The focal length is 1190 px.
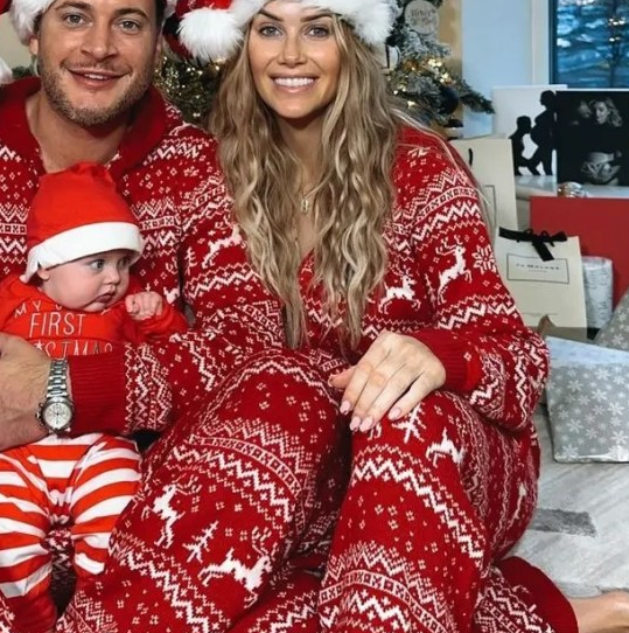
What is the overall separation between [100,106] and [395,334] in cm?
59

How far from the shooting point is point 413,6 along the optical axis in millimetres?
3244

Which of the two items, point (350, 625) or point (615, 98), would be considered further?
point (615, 98)

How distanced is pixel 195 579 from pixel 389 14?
2.96 feet

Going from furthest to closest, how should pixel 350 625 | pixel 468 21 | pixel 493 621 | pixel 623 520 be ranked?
pixel 468 21, pixel 623 520, pixel 493 621, pixel 350 625

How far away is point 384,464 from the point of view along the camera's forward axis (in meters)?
1.31

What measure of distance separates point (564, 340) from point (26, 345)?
1.30 m

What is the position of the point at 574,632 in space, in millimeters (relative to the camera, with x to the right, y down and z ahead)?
(336, 407, 1599)

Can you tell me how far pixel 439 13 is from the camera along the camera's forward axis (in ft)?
11.8

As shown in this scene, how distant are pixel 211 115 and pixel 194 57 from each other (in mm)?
117

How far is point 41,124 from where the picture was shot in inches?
69.9

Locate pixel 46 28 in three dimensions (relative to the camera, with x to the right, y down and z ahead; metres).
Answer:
(-0.40, -0.43, 1.74)

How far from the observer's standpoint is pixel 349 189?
1685 mm

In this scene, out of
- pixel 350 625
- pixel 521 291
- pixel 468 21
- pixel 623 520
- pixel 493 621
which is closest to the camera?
pixel 350 625

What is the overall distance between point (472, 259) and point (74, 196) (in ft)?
1.78

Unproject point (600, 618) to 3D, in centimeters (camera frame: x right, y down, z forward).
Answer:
(38, 40, 163)

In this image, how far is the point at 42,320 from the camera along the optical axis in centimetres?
161

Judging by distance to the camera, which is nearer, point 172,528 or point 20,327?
point 172,528

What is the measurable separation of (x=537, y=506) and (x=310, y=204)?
0.75m

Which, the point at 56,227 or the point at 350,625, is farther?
the point at 56,227

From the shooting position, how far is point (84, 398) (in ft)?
4.88

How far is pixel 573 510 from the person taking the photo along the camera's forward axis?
2121 mm

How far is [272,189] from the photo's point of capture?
174 cm
